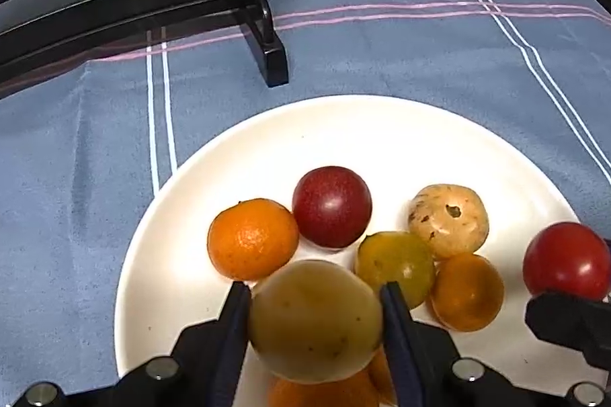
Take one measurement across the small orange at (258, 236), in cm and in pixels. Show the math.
Actual span: about 4.3 cm
Edges: (211, 260), (293, 219)
Span in the image = sqrt((293 - 211)^2 + (260 - 219)^2) = 92 px
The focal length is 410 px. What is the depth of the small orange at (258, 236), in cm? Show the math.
Distance = focal length * actual span / span in the image = 410 * 4.3 / 92 = 19.2 cm
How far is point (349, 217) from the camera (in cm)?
19.9
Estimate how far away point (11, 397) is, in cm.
15.4
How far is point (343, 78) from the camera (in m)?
0.30
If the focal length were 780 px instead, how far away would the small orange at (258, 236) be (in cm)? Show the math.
Distance = focal length * actual span / span in the image = 780 * 4.3 / 92 = 36.5 cm
